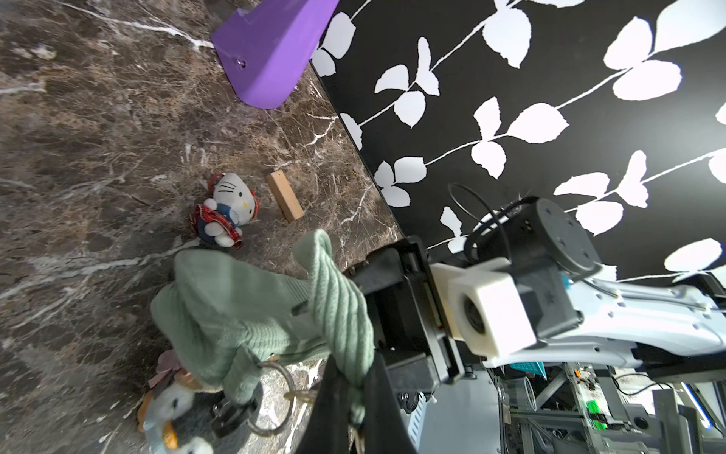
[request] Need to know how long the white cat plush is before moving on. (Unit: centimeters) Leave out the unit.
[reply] 7.6
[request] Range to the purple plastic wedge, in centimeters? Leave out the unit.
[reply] 34.9
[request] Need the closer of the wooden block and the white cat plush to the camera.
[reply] white cat plush
